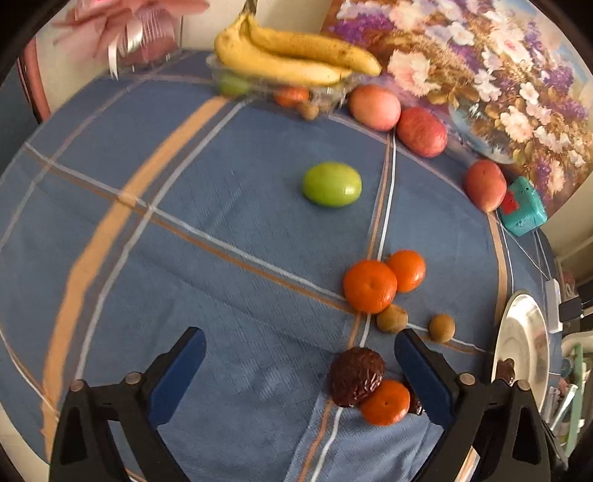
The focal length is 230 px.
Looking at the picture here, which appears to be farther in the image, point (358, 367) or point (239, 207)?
point (239, 207)

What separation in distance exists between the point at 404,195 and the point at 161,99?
34.7 cm

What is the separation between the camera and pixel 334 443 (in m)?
0.121

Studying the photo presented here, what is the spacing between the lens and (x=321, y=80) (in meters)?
0.224

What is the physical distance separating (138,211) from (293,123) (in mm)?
196

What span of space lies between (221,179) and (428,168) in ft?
0.890

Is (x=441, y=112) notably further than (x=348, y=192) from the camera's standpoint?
Yes

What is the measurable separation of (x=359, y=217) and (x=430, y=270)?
92 millimetres

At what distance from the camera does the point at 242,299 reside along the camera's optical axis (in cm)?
15.8

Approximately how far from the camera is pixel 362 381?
124mm

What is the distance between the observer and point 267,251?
178 millimetres

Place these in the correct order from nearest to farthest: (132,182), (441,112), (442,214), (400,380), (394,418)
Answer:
(394,418)
(400,380)
(132,182)
(442,214)
(441,112)

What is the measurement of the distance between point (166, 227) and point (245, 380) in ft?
0.435

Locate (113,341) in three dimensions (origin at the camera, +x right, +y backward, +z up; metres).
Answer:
(-0.137, -0.120, -0.071)

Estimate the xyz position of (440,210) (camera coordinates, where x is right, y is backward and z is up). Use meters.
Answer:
(0.177, -0.245, 0.041)

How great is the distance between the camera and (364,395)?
0.407ft

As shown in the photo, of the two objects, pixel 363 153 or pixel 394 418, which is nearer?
pixel 394 418

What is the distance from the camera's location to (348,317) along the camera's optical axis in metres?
0.169

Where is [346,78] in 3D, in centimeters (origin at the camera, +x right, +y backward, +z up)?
(6.2, -24.2, 21.2)

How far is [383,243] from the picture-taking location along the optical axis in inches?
8.10

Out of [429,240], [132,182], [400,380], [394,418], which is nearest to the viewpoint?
[394,418]

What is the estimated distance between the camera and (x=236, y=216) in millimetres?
186

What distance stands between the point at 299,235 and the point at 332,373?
0.360 ft
